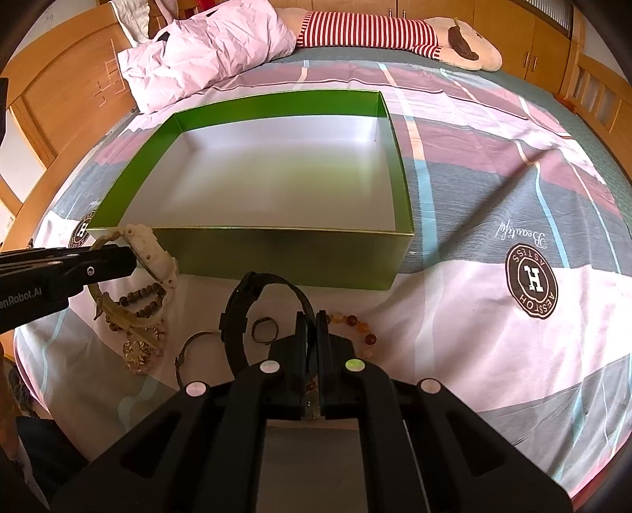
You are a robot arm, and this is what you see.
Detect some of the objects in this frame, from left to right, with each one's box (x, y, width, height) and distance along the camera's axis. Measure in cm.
green box: [88, 90, 326, 200]; 24.6 cm
brown bead bracelet: [106, 283, 60, 48]; 19.4 cm

